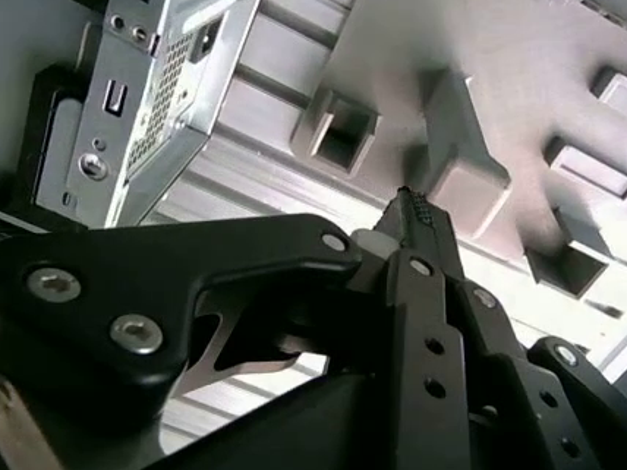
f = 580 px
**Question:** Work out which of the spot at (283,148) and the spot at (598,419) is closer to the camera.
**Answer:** spot at (598,419)

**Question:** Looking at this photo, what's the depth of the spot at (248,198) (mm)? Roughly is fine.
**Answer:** 396

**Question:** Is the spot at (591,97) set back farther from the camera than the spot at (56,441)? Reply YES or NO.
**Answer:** YES

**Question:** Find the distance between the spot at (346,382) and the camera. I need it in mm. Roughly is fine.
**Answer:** 89

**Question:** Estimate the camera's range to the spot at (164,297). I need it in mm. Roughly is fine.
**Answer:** 86

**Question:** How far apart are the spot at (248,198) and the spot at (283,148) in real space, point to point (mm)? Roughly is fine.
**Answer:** 44

